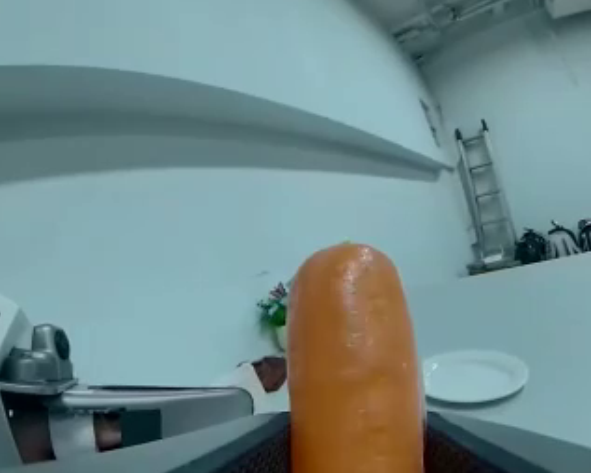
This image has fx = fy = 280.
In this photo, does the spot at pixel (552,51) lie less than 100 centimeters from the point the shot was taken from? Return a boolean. False
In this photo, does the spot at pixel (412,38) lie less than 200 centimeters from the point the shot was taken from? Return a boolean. False
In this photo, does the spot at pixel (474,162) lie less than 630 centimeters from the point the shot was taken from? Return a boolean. True
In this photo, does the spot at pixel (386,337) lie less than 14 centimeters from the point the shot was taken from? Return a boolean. True
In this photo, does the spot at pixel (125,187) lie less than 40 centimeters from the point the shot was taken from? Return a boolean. False
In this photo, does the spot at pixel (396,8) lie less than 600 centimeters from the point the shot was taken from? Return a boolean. True
